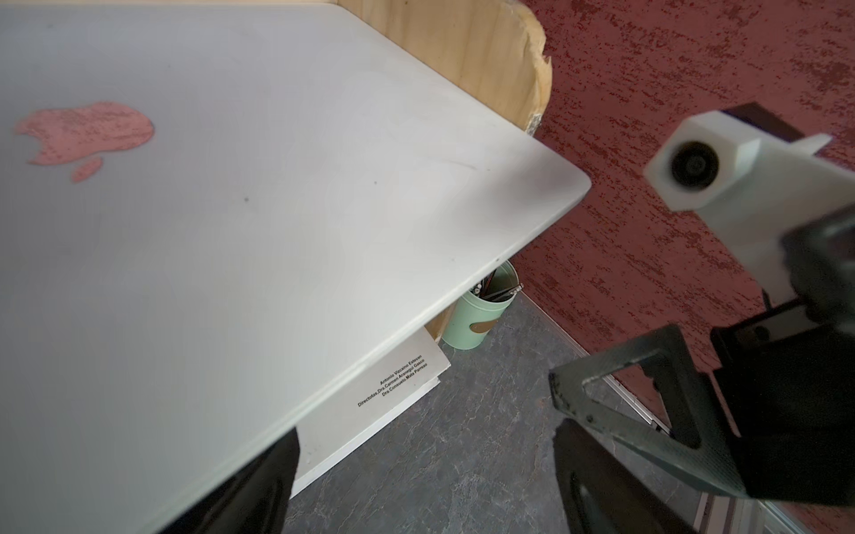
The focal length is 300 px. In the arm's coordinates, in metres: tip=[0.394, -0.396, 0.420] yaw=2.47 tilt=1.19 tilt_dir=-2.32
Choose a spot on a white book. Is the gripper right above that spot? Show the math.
White book: at (406, 370)
Going straight down, the gripper lands at: (366, 516)
Gap right in the picture: about 0.013 m
Gap up in the picture: about 0.082 m
Picture right, in the arm's axes = (cos(yaw), sin(yaw)) = (cos(2.47), sin(2.47)) = (-0.783, 0.622)
Picture up, in the arm's axes = (-sin(yaw), cos(yaw)) = (-0.622, -0.783)
Move = gap right * picture right + gap up * picture up = 0.013 * (-0.783, 0.622) + 0.082 * (-0.622, -0.783) = (-0.061, -0.056) m
Target = tip + move = (0.394, -0.396) + (-0.061, -0.056) = (0.333, -0.452) m
Length of the move = sqrt((-0.061)^2 + (-0.056)^2) = 0.083 m
Lined up (within 0.02 m)? 0.083 >= 0.02, so no
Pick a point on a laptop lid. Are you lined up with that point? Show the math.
Laptop lid: at (277, 208)
Going straight down, the gripper lands at: (366, 516)
Gap right in the picture: about -0.062 m
Gap up in the picture: about 0.068 m
Picture right, in the arm's axes = (cos(yaw), sin(yaw)) = (cos(2.47), sin(2.47)) = (-0.783, 0.622)
Picture up, in the arm's axes = (-sin(yaw), cos(yaw)) = (-0.622, -0.783)
Move = gap right * picture right + gap up * picture up = -0.062 * (-0.783, 0.622) + 0.068 * (-0.622, -0.783) = (0.006, -0.092) m
Target = tip + move = (0.394, -0.396) + (0.006, -0.092) = (0.400, -0.488) m
Length of the move = sqrt(0.006^2 + (-0.092)^2) = 0.092 m
Lined up (within 0.02 m)? 0.092 >= 0.02, so no
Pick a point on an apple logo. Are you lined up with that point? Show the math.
Apple logo: at (83, 134)
Going straight down, the gripper lands at: (366, 516)
Gap right in the picture: about -0.146 m
Gap up in the picture: about 0.095 m
Picture right, in the arm's axes = (cos(yaw), sin(yaw)) = (cos(2.47), sin(2.47)) = (-0.783, 0.622)
Picture up, in the arm's axes = (-sin(yaw), cos(yaw)) = (-0.622, -0.783)
Move = gap right * picture right + gap up * picture up = -0.146 * (-0.783, 0.622) + 0.095 * (-0.622, -0.783) = (0.055, -0.165) m
Target = tip + move = (0.394, -0.396) + (0.055, -0.165) = (0.449, -0.561) m
Length of the move = sqrt(0.055^2 + (-0.165)^2) = 0.174 m
Lined up (within 0.02 m)? 0.174 >= 0.02, so no
